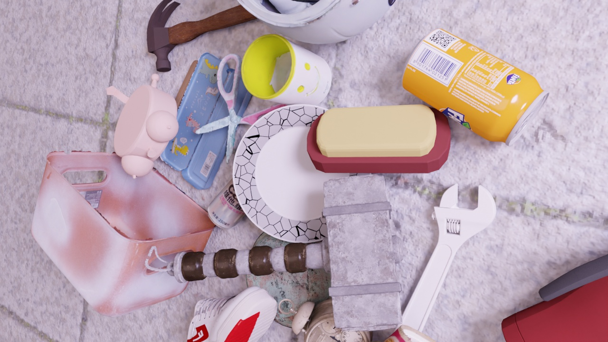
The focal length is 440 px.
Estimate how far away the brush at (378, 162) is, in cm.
53.1
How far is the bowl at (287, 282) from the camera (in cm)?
63.7
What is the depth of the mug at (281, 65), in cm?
59.4
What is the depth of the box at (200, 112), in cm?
73.2
